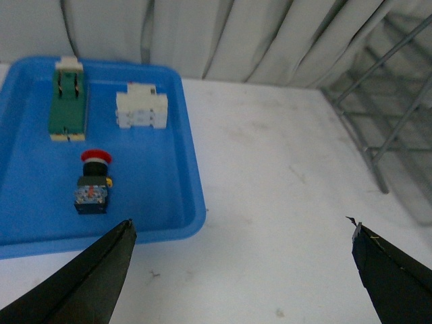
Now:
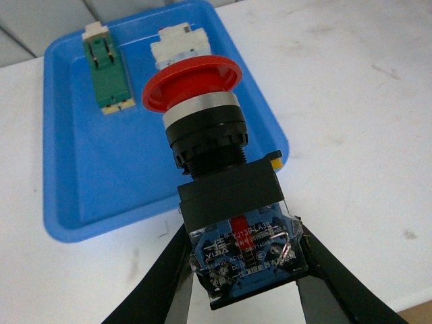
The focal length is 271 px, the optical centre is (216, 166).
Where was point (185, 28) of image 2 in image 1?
[151, 90]
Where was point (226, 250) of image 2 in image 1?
moved
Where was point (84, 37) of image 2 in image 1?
[56, 66]
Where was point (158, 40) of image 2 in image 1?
[125, 91]
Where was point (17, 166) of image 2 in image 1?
out of view
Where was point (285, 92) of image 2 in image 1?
[218, 168]
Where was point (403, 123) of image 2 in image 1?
[299, 219]
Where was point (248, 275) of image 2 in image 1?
moved
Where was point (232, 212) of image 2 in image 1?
moved
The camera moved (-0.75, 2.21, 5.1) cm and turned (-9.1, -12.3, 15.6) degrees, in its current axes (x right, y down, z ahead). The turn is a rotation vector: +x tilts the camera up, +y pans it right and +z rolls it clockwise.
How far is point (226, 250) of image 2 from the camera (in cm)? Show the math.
In image 1: it moved, so can't triangulate
Depth by eye ≈ 7.6 cm
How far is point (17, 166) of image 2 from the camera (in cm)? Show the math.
In image 1: out of view, so can't triangulate
Depth by eye ≈ 33.4 cm
